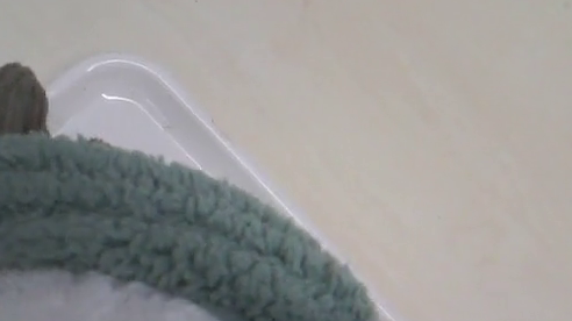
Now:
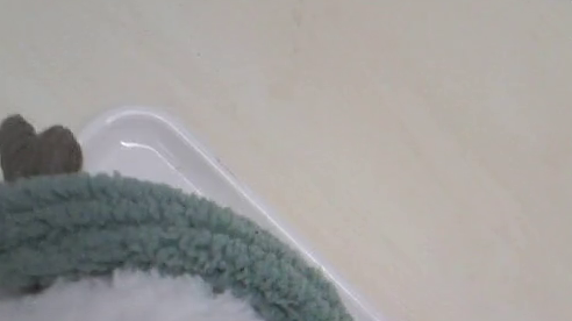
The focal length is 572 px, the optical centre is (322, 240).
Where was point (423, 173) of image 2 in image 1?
[436, 149]
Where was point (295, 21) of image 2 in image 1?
out of view
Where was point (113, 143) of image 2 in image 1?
[93, 95]
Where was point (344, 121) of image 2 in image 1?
[354, 85]
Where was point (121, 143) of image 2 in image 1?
[102, 96]
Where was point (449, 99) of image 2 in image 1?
[468, 68]
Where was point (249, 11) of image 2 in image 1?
out of view
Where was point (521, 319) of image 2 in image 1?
[531, 311]
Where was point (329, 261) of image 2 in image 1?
[330, 240]
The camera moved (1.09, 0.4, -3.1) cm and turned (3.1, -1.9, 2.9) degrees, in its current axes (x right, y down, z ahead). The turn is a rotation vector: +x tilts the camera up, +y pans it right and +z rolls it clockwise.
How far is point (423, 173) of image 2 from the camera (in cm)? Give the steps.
Same point in image 1: (436, 149)
Lens distortion: small
With the camera's turn undone = (436, 149) rotated by (-3.1, 1.9, -2.9) degrees = (451, 174)
Shift in x = 451 − 423 = 28 px
Pixels from centre = 451 − 322 = 129 px
Depth = (focal length × move right − pixels from centre × move ahead) / shift = (572 × 1.09 − 129 × (-3.1)) / 28 = (623.48 − (-399.9)) / 28 = 1023.38 / 28 = 36.5 cm
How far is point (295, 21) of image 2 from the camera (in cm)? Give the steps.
Same point in image 1: out of view, so can't triangulate
Depth by eye ≈ 36.5 cm
